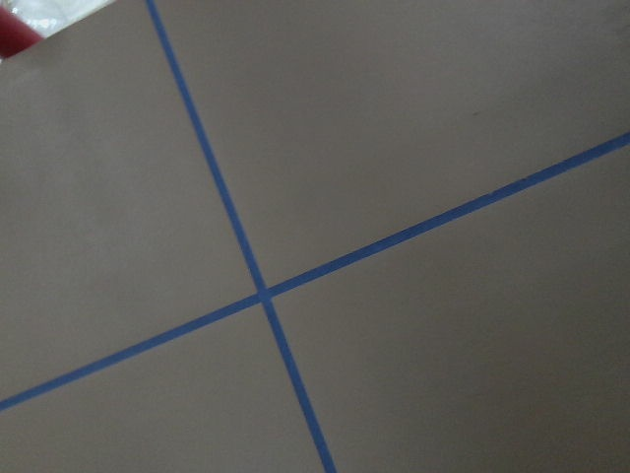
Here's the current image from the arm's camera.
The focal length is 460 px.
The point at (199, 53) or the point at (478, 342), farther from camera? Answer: The point at (199, 53)
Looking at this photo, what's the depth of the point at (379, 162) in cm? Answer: 43.9 cm
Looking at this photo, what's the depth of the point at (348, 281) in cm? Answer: 42.5 cm
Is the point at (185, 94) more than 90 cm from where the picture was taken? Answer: Nope
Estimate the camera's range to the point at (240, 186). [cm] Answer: 45.9 cm
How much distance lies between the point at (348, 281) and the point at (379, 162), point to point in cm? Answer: 11.8 cm
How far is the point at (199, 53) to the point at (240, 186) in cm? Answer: 16.0 cm
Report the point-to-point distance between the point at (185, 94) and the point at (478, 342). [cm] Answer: 38.3 cm
